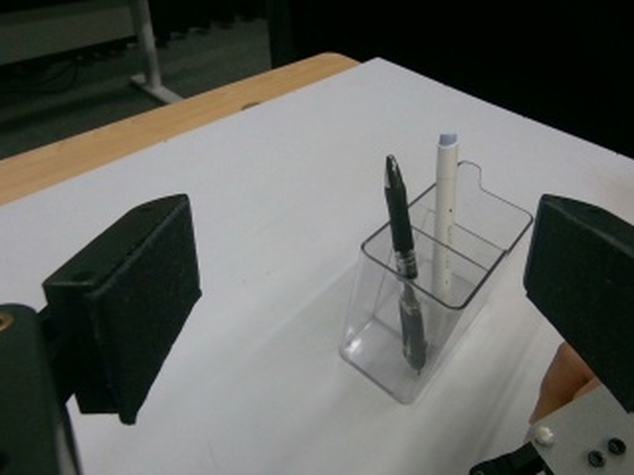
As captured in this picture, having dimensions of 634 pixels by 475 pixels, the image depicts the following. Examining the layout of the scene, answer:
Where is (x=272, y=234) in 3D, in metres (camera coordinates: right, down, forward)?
(-0.039, -0.003, 0.379)

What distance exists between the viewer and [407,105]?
58.1 centimetres

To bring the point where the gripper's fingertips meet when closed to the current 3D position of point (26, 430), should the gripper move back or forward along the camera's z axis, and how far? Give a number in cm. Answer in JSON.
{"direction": "back", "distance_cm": 6.0}

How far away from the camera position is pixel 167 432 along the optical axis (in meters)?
0.252

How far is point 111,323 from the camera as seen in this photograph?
0.228 ft

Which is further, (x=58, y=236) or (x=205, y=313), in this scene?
(x=58, y=236)

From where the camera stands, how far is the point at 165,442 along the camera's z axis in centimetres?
24.7

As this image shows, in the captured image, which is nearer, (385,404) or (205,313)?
(385,404)

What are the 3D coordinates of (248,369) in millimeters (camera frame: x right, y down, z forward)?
(-45, 87, 284)

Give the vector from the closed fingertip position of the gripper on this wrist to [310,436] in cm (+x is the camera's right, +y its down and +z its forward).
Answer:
(-1.3, 12.3, 14.8)

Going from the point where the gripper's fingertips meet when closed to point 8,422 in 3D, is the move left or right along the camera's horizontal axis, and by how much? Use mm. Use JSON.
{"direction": "left", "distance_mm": 42}

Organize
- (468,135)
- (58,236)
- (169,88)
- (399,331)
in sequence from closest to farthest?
1. (399,331)
2. (58,236)
3. (468,135)
4. (169,88)

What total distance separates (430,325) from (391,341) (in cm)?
3.6

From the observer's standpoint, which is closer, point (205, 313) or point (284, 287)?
point (205, 313)

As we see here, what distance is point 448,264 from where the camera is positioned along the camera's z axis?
0.243m

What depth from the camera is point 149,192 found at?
16.03 inches

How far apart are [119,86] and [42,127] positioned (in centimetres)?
42.9

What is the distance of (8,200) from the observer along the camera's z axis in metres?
0.409

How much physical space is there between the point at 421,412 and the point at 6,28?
5.934ft

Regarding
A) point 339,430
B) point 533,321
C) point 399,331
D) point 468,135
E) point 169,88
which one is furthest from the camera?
point 169,88

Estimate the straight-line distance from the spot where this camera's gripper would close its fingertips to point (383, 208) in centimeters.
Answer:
31.6

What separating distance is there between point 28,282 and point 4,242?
5.3 cm

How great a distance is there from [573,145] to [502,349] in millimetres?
357

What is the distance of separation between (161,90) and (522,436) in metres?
1.977

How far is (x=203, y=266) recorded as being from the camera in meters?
0.346

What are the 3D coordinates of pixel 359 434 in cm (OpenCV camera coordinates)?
(2.6, 11.9, 25.8)

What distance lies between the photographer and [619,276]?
0.245ft
